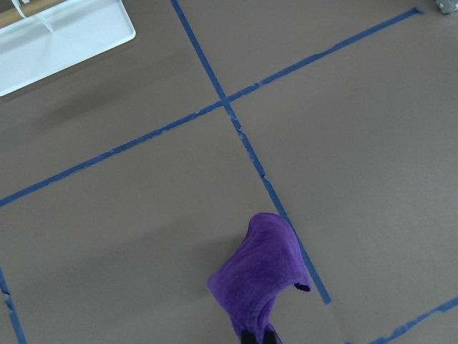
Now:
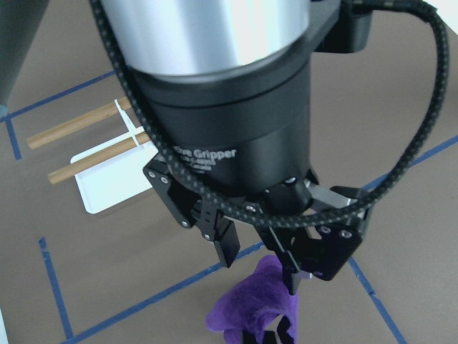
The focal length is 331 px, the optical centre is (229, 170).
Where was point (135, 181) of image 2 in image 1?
[41, 66]
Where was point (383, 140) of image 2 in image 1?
[297, 30]
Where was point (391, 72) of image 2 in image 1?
out of view
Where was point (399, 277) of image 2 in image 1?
[291, 162]
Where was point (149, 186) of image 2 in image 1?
[55, 71]
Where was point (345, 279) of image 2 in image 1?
[240, 162]
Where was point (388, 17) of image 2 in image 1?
out of view
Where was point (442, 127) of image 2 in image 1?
[359, 19]
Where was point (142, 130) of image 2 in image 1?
[30, 3]
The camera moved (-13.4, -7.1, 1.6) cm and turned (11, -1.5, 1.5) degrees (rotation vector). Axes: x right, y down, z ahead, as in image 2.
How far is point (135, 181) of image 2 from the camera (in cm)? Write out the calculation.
Match in image 1: (41, 66)
Lens distortion: small
Corrected for the turn = (41, 66) rotated by (-11, 1.5, -1.5) degrees = (58, 138)
Parallax in x = 58 - 135 = -77 px
Pixels from centre = 58 - 229 = -171 px
Depth = (focal length * move right - pixels from centre * move ahead) / parallax = (331 * (-13.4) - (-171) * 1.6) / (-77) = (-4435.4 - (-273.6)) / (-77) = -4161.8 / (-77) = 54.0 cm
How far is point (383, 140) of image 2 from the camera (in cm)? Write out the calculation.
Match in image 1: (297, 30)
Lens distortion: small
Corrected for the turn = (297, 30) rotated by (-11, 1.5, -1.5) degrees = (299, 98)
Parallax in x = 299 - 383 = -84 px
Pixels from centre = 299 - 229 = 70 px
Depth = (focal length * move right - pixels from centre * move ahead) / parallax = (331 * (-13.4) - 70 * 1.6) / (-84) = (-4435.4 - 112) / (-84) = -4547.4 / (-84) = 54.1 cm
